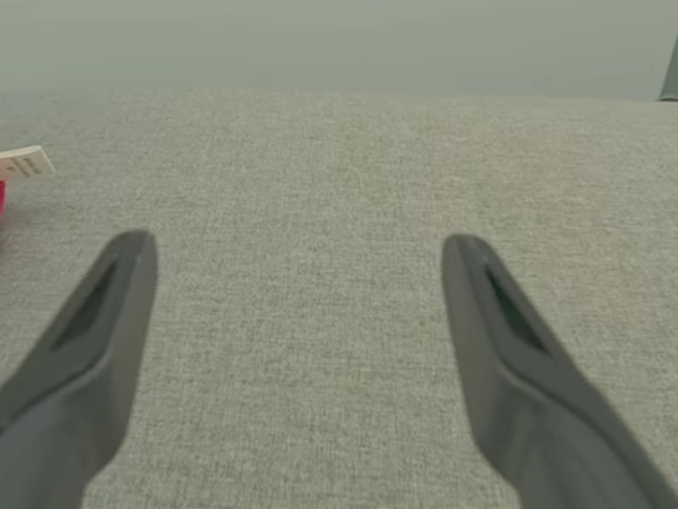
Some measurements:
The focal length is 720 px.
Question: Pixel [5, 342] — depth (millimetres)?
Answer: around 248 millimetres

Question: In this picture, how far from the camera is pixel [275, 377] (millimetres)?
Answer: around 240 millimetres

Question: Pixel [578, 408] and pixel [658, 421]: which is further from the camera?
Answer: pixel [658, 421]

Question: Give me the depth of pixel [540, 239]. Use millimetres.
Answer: around 301 millimetres

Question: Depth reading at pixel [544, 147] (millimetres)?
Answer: around 371 millimetres

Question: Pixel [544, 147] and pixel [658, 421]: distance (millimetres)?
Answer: around 175 millimetres

